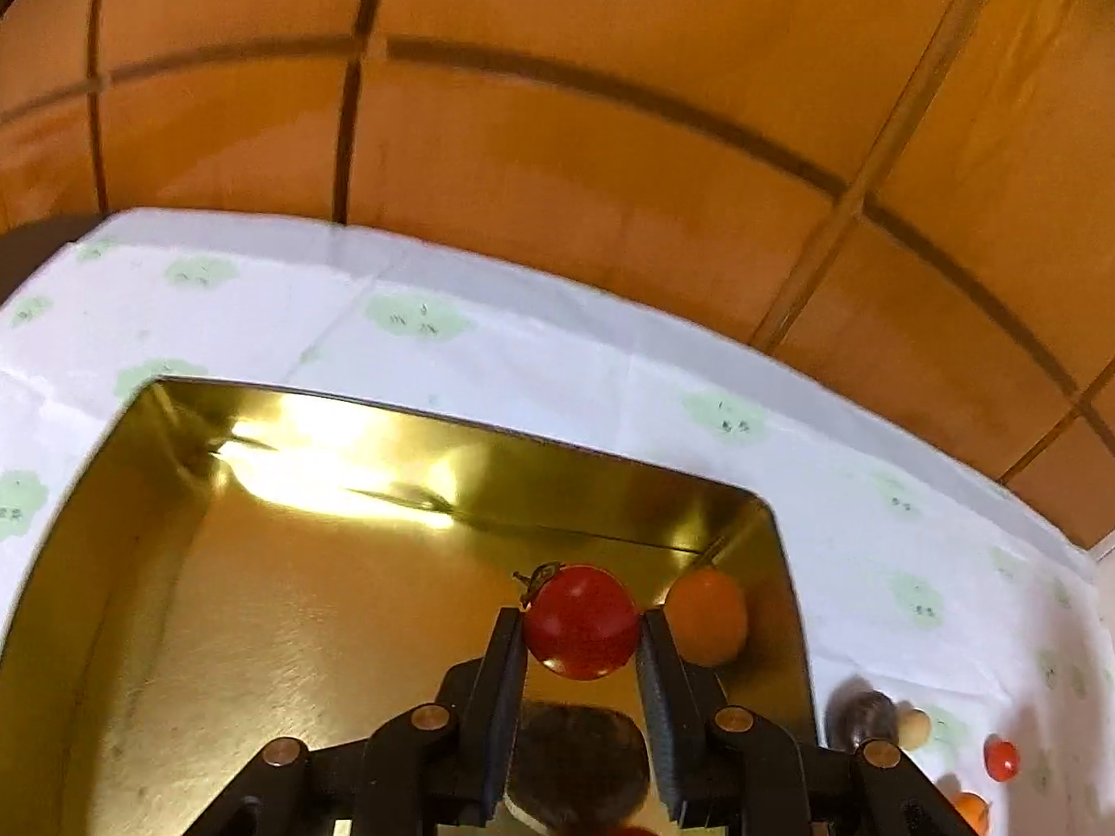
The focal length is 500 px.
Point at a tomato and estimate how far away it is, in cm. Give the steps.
Location: (580, 620)
Endpoints: (573, 565), (587, 679)
Size in the image = √((587 − 573)² + (679 − 565)²) = 115 px
Actual size ≈ 2.7 cm
Depth = focal length × actual size / size in the image = 500 × 2.7 / 115 = 11.7 cm
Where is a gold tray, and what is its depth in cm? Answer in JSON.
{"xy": [257, 565], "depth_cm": 16.8}
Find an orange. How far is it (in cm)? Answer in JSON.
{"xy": [705, 612], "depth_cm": 18.4}
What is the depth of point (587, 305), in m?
0.34
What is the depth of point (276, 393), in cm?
16.3
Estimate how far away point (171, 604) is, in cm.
14.5
